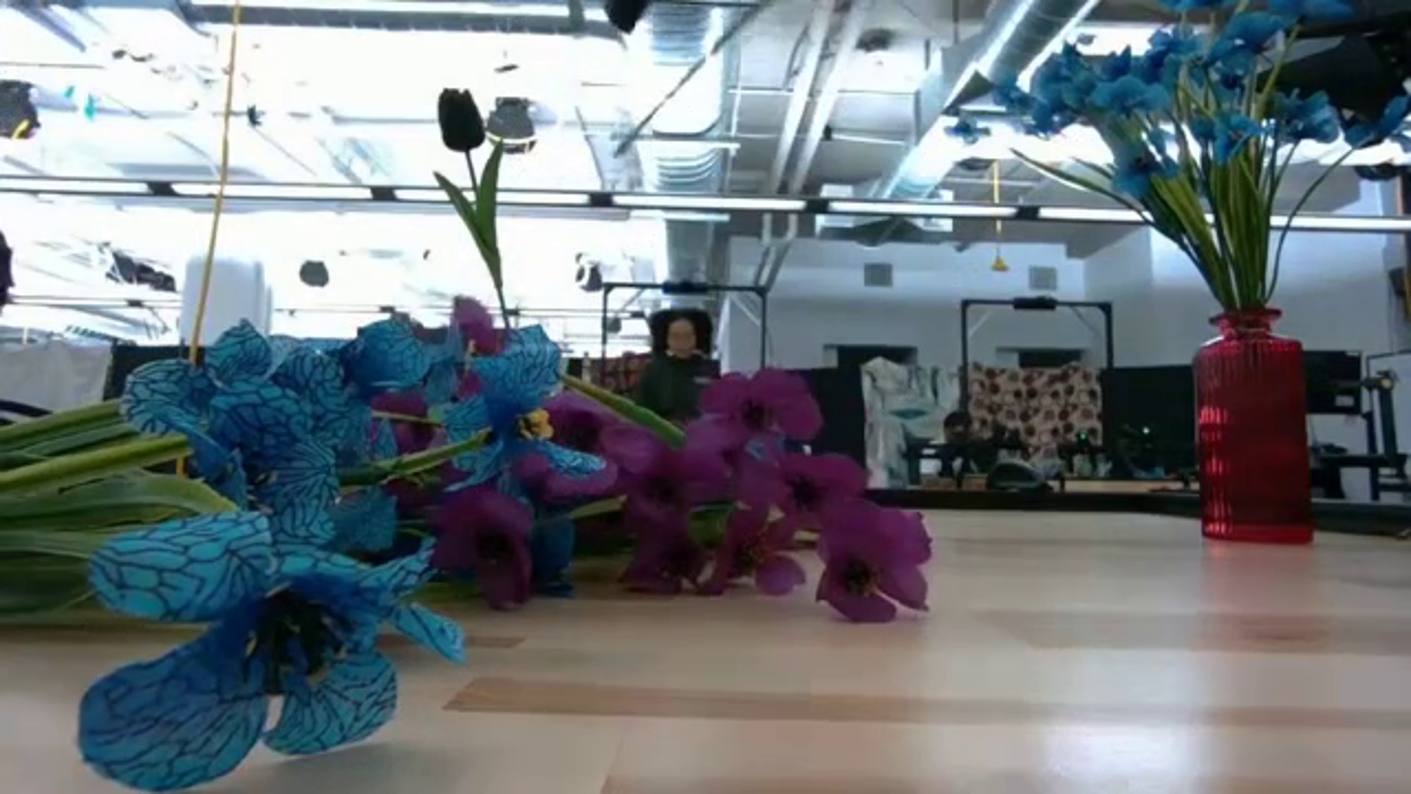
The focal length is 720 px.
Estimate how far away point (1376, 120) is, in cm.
46.2
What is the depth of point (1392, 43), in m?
0.443
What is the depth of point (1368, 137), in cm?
47.3
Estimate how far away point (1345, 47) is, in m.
0.448
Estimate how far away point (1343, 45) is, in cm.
44.9
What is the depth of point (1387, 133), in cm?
46.9
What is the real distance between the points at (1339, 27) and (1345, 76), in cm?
6.2
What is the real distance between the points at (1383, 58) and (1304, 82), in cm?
5.1
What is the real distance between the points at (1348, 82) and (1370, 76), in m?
0.013
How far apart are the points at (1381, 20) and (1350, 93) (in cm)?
6.0
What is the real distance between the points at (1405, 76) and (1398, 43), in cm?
3.1
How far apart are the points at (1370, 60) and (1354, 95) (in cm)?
2.6
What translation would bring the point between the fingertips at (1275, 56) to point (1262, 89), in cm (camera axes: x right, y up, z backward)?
0.7, -1.2, -1.9
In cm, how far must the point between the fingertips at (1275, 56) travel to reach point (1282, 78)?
2.6
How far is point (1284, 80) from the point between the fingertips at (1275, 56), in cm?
2.6
